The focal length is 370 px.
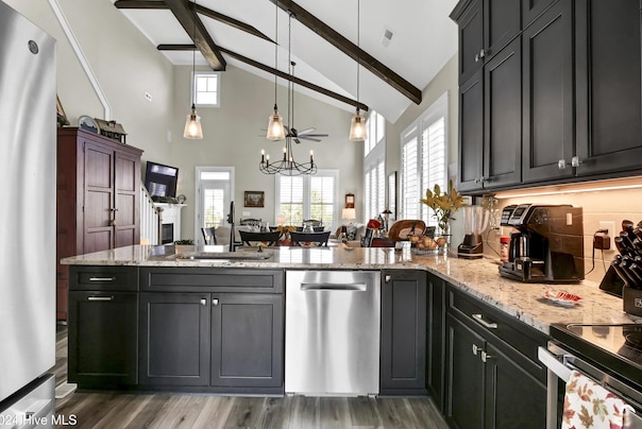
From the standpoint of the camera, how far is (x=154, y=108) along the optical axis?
883 centimetres

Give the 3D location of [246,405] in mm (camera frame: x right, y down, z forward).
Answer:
(-481, 1224, 2393)

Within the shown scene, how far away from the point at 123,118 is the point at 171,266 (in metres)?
6.17

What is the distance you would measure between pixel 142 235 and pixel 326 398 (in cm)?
579

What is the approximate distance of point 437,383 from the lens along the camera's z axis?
2241 millimetres

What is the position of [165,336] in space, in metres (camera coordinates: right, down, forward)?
(-1.00, 0.78, 2.40)

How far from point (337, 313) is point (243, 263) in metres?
0.68

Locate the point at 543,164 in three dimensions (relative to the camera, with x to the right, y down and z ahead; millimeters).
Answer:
(1021, -232, 1712)

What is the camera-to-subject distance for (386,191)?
281 inches

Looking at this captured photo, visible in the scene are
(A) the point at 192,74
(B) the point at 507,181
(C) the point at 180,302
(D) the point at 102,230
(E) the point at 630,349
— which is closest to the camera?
(E) the point at 630,349

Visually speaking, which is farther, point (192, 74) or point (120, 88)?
point (192, 74)

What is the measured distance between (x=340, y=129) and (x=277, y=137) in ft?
20.5

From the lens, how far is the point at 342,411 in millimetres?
2342

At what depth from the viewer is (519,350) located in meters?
1.32

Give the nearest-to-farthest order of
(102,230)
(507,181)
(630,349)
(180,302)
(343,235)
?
(630,349) → (507,181) → (180,302) → (102,230) → (343,235)

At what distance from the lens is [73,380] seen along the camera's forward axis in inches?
97.0

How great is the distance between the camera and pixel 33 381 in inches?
45.6

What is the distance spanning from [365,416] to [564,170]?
1.76 m

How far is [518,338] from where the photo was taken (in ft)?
4.37

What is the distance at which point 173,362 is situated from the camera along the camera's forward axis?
7.94 feet

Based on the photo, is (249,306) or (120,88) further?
(120,88)

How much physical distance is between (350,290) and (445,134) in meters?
2.15

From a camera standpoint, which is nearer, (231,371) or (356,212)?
(231,371)
